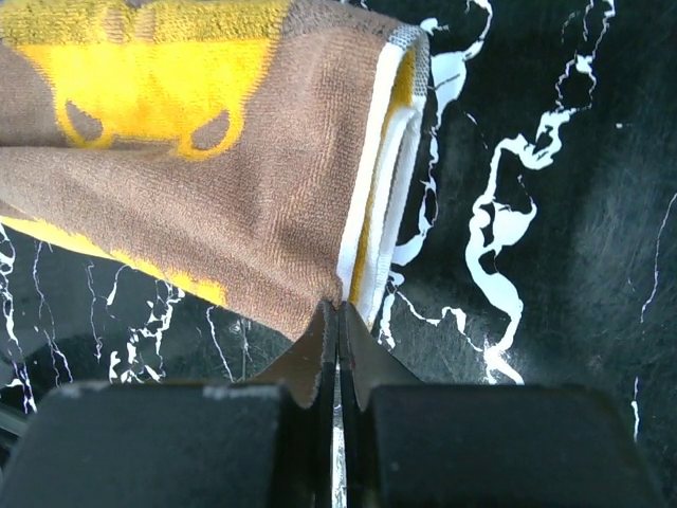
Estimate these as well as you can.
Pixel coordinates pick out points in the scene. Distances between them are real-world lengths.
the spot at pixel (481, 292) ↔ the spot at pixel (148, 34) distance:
17.3cm
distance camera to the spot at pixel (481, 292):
17.1cm
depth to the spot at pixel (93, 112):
19.7cm
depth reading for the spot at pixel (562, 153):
14.9cm
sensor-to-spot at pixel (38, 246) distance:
27.4cm
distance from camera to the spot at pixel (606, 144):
14.3cm
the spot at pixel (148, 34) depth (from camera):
16.8cm
